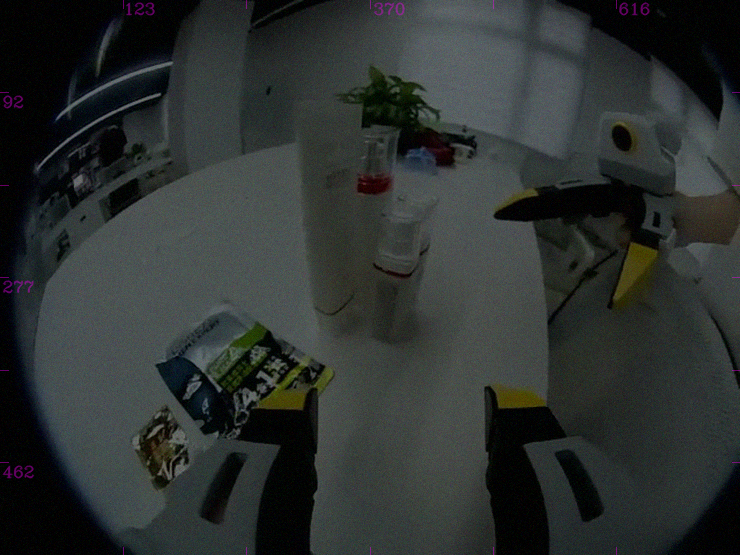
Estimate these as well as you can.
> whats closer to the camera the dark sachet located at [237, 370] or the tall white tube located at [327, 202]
tall white tube
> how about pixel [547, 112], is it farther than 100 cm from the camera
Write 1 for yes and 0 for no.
1
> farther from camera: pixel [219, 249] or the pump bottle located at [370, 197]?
pixel [219, 249]
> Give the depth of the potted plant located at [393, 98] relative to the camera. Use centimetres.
72.5
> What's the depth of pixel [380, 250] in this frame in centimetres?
16.7
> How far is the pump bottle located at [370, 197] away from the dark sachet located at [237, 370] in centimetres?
18.3
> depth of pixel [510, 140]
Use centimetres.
166.5
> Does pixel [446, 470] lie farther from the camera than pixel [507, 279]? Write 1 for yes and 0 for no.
0
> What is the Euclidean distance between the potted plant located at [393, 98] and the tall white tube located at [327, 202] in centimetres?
87.5
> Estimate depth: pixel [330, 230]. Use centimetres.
15.1
